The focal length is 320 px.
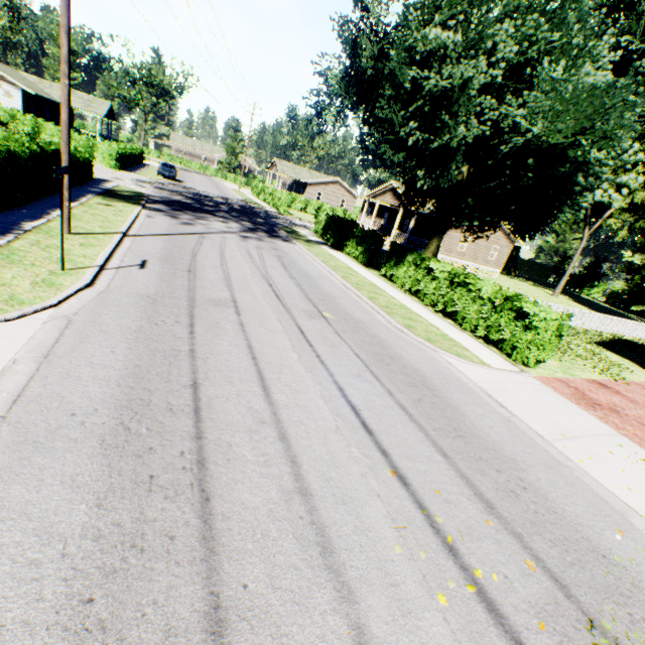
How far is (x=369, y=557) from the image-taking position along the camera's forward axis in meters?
3.51

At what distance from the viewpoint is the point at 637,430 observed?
8.82 m

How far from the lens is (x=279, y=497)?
386 cm

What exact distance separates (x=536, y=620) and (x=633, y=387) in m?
13.6

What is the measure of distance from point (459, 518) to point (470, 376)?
523 cm

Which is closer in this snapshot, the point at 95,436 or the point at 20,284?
the point at 95,436

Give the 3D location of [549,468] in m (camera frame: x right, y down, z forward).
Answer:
(4.22, 2.70, 5.98)

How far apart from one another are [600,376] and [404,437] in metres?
11.9

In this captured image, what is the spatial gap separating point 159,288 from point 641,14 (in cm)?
6216

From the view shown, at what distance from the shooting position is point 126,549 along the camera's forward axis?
293 centimetres

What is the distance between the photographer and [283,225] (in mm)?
27812

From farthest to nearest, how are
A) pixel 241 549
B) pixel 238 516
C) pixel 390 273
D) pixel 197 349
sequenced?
pixel 390 273
pixel 197 349
pixel 238 516
pixel 241 549

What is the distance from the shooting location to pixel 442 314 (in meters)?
14.7

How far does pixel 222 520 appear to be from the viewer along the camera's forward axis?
11.2ft

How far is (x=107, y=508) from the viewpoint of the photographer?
3199 mm

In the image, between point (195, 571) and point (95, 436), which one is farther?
point (95, 436)

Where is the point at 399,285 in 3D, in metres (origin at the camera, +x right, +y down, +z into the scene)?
(4.08, -1.94, 17.05)

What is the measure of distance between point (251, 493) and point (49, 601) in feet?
6.00

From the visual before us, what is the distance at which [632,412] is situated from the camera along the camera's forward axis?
10.0 meters

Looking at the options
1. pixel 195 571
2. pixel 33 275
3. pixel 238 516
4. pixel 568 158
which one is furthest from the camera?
pixel 568 158

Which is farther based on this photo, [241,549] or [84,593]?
[241,549]

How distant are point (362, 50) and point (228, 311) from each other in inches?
555

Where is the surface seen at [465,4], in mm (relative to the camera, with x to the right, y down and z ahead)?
(4709, -10499, 10648)
